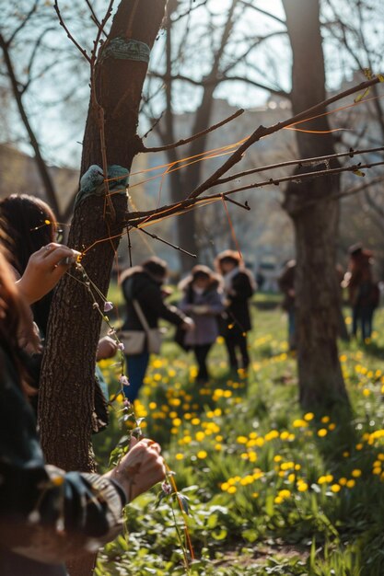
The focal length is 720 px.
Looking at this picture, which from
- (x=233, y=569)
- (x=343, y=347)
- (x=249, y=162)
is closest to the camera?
(x=233, y=569)

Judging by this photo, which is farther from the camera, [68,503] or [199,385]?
[199,385]

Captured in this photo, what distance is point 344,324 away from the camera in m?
11.5

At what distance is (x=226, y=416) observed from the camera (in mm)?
6277

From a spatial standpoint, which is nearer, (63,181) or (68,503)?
(68,503)

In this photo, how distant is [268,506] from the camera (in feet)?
13.2

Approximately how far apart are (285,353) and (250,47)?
453 cm

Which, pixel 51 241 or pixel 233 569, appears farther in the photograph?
pixel 233 569

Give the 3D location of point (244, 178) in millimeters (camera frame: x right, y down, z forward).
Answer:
(2173, -4518, 29859)

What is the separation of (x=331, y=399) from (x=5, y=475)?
17.1ft

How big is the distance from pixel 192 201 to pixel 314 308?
448 centimetres

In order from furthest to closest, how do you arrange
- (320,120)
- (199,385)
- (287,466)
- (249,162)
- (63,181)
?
(63,181), (249,162), (199,385), (320,120), (287,466)

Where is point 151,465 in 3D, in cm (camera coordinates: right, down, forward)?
(-10, 42, 170)

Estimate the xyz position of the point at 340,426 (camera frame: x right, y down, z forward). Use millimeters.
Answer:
(1078, 1008, 5246)

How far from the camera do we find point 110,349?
3.15m

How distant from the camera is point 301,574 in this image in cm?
331

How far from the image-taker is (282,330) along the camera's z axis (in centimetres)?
1585

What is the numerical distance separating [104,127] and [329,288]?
169 inches

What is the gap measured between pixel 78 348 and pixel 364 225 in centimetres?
3350

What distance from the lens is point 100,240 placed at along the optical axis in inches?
93.7

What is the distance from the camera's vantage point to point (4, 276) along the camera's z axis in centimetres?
139

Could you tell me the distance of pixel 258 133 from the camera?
6.59ft

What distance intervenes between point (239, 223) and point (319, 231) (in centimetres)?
3877
